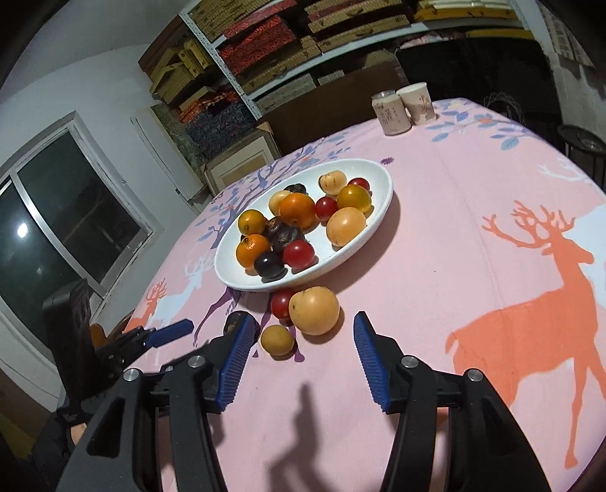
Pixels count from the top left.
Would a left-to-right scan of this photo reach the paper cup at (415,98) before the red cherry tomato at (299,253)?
No.
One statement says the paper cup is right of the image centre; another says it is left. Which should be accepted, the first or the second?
The first.
